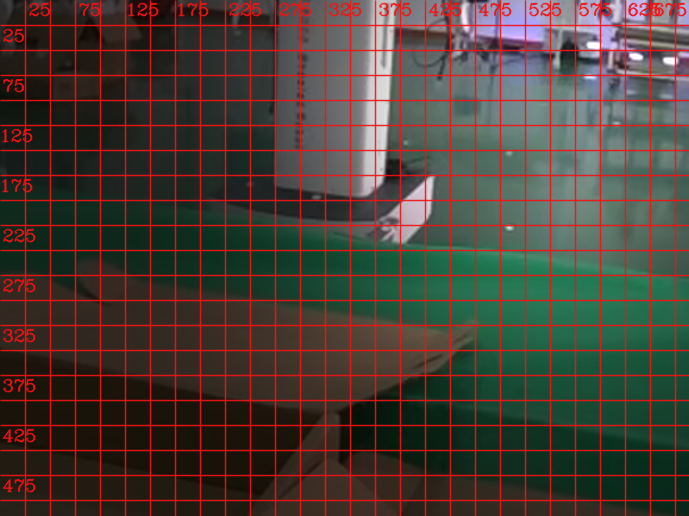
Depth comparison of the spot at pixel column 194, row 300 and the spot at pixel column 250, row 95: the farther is the spot at pixel column 250, row 95.
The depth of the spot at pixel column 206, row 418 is 47.8 cm.
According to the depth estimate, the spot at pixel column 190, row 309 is 68.5 cm from the camera.
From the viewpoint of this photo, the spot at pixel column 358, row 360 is 57.3 cm away.
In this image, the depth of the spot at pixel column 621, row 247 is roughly 312.9 cm.
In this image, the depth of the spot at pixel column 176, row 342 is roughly 60.0 cm.
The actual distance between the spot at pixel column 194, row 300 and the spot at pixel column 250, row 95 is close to 450.8 cm.
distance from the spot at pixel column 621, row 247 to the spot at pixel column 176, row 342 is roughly 275.5 cm
